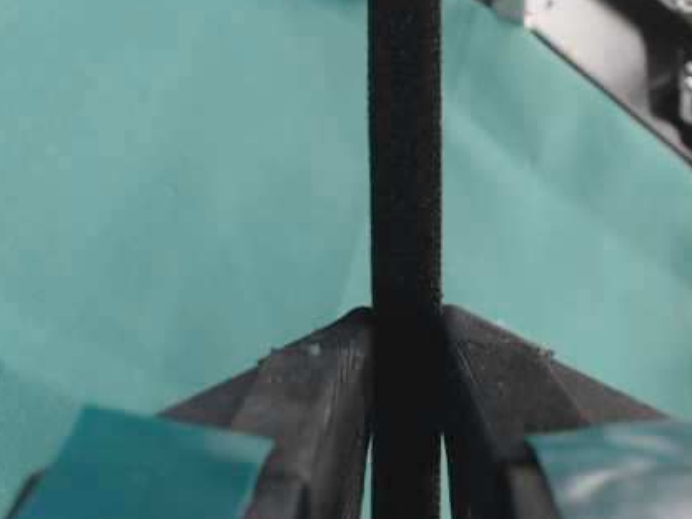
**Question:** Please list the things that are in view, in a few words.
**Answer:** Black strap, dark gripper fingers, teal surface, metallic object

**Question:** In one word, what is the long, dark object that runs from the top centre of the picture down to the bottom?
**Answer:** Strap

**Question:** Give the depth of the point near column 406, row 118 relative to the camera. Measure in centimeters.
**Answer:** 14.3 centimeters

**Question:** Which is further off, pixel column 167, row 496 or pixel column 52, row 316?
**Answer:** pixel column 52, row 316

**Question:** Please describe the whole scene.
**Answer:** A long black strip runs vertically down the photo and passes between two dark gripper fingers. Behind it is a plain teal surface, and part of a metallic object can be seen in the upper right corner. Blurred teal pieces appear in the two lower corners.

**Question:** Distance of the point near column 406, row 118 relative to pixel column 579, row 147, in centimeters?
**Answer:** 49.4 centimeters

